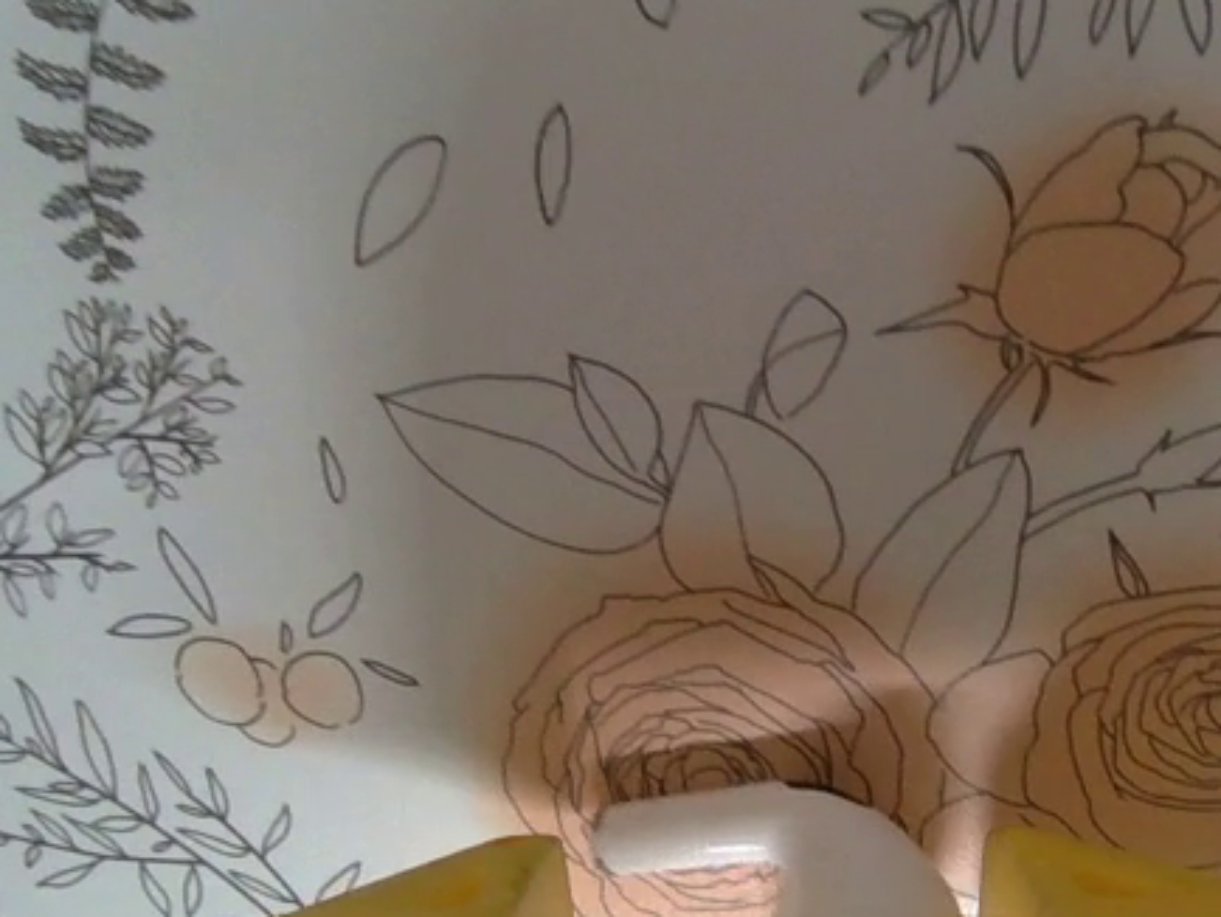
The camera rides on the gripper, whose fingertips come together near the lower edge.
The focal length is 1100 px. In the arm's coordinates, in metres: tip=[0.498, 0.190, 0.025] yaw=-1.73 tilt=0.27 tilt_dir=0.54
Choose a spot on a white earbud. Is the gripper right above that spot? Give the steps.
White earbud: pixel (797, 893)
Where the gripper would land: (776, 881)
Gap right in the picture ≈ 0.003 m
Gap up in the picture ≈ 0.001 m
Picture right, in the arm's axes = (cos(yaw), sin(yaw)) = (cos(-1.73), sin(-1.73)) = (-0.159, -0.987)
Picture up, in the arm's axes = (-sin(yaw), cos(yaw)) = (0.987, -0.159)
Move = gap right * picture right + gap up * picture up = 0.003 * (-0.159, -0.987) + 0.001 * (0.987, -0.159) = (0.001, -0.003) m
New position = tip + move = (0.498, 0.190) + (0.001, -0.003) = (0.499, 0.187) m
Distance to move = sqrt(0.001^2 + (-0.003)^2) = 0.003 m
Lined up (within 0.02 m)? 0.003 < 0.02, so yes
